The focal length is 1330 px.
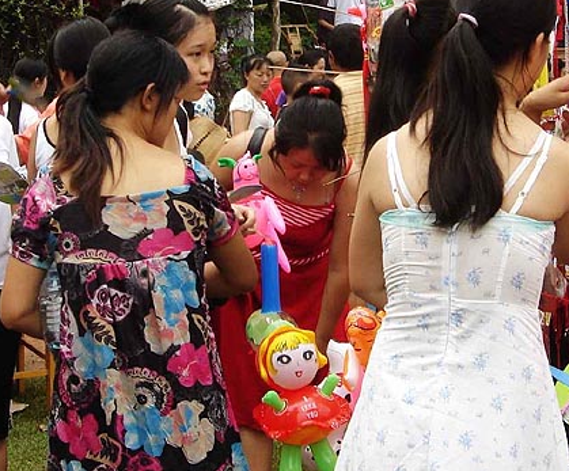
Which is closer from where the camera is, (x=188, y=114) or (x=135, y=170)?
(x=135, y=170)

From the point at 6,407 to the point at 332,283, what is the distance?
0.97 metres

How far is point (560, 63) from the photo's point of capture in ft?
17.7

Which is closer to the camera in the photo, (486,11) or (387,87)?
(486,11)

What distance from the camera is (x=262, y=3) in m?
12.6

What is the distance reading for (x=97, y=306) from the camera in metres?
2.56

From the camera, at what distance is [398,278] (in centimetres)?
230

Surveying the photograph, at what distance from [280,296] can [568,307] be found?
80cm

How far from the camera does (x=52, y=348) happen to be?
2.63 metres

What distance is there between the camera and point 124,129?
8.64 feet

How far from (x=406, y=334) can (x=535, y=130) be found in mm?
411

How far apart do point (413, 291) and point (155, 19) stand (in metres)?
1.49

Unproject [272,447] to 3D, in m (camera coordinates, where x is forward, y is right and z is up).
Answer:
(4.10, -0.04, -0.65)

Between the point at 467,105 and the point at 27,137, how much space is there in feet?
7.82

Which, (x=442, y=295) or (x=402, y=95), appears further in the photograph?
(x=402, y=95)

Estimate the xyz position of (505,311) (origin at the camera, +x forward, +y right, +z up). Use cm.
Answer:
(224, 37, -13)

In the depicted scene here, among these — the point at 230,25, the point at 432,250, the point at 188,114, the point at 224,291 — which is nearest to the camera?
the point at 432,250

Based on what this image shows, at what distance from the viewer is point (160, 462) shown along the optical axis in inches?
102

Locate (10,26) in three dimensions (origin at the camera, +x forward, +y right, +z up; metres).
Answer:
(10.90, -2.26, 1.72)

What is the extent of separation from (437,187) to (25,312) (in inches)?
36.7

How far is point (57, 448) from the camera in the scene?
2.66 meters

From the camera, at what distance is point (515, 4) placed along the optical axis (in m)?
2.25

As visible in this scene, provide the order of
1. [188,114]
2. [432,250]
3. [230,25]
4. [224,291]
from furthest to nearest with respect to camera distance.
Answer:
[230,25] → [188,114] → [224,291] → [432,250]
